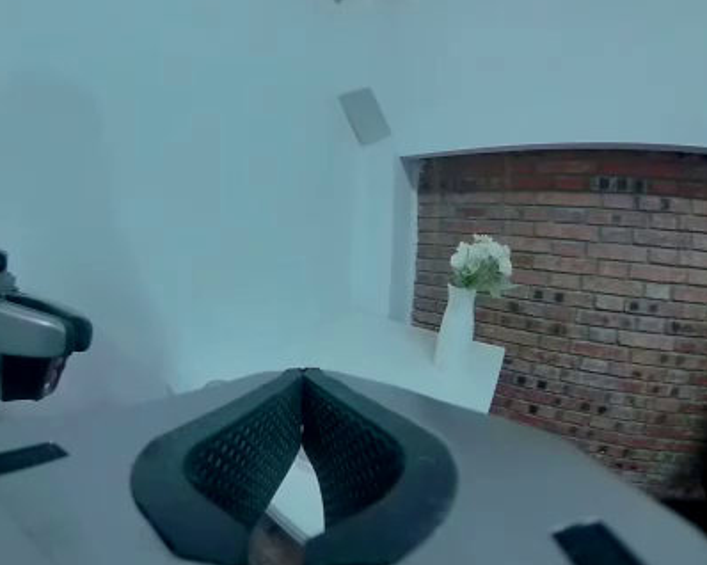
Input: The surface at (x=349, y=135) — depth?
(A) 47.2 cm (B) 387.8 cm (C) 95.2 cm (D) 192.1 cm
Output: C
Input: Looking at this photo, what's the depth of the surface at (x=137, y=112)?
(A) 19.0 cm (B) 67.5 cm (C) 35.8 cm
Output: C
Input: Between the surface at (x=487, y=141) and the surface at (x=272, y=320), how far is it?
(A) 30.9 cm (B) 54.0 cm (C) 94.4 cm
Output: C
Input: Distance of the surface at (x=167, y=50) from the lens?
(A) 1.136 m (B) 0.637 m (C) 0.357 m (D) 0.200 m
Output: C
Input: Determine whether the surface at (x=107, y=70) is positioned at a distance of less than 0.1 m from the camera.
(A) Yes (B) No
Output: B
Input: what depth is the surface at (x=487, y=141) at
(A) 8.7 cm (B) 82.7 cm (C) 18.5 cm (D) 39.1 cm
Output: B
